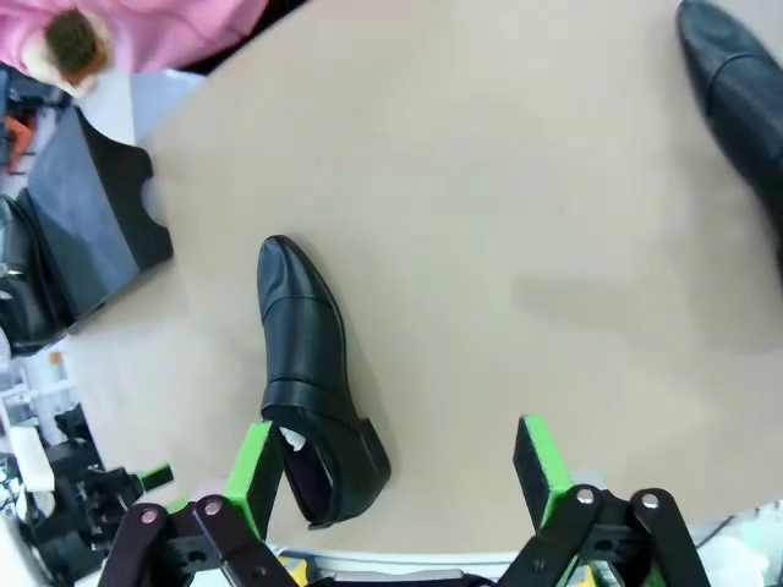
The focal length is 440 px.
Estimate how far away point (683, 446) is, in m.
0.299
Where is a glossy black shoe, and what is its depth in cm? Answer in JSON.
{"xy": [338, 473], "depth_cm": 35.1}
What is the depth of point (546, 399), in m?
0.348
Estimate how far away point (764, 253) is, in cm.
25.1
